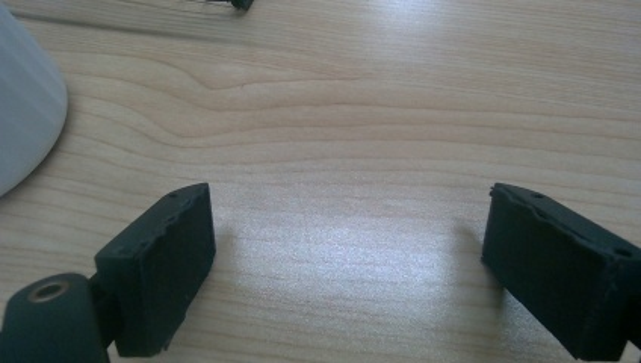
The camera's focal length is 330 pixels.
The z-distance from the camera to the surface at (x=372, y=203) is 11.0 centimetres.
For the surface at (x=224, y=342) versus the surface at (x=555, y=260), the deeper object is the surface at (x=224, y=342).
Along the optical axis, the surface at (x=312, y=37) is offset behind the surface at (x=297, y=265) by 4.8 centimetres.
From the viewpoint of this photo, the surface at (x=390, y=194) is 11.2 centimetres away.
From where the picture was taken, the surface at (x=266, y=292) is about 9.7 centimetres away.
